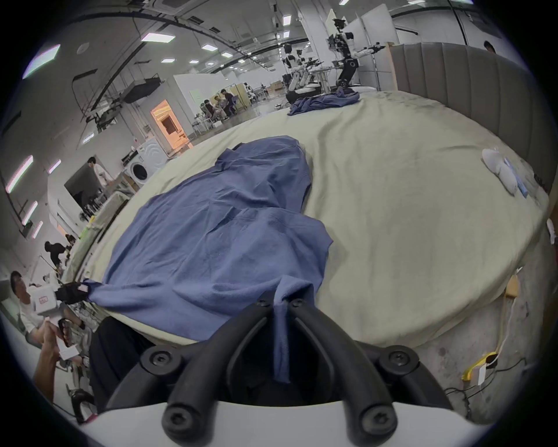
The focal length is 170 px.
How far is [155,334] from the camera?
0.15 meters

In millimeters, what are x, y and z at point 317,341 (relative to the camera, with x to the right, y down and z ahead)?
(18, 54, 62)

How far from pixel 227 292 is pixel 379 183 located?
0.24m

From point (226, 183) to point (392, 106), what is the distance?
686 mm

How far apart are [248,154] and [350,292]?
371 millimetres

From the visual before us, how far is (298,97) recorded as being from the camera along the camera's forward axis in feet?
10.05

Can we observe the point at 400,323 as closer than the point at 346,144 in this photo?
Yes

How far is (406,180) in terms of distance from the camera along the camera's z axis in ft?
0.63

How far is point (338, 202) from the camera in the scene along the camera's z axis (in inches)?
8.18

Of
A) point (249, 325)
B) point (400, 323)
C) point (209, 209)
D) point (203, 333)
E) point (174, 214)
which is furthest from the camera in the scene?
point (174, 214)

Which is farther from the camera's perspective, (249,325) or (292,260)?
(292,260)

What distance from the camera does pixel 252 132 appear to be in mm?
618

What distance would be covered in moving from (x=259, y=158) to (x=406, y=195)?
301 mm

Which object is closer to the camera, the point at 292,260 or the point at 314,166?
the point at 292,260

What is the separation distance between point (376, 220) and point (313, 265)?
93 mm

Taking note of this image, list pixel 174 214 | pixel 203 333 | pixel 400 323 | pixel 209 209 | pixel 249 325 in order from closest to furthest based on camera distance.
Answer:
pixel 249 325
pixel 400 323
pixel 203 333
pixel 209 209
pixel 174 214

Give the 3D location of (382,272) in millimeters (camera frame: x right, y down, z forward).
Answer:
(98, 46, 133)

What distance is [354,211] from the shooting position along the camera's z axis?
19.0 cm

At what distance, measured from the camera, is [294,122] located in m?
0.54

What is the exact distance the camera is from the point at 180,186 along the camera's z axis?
445 mm

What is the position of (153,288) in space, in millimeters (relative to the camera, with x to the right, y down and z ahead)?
(-193, 99, 194)

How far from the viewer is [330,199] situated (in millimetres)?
217

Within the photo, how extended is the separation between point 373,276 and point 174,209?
0.42 metres
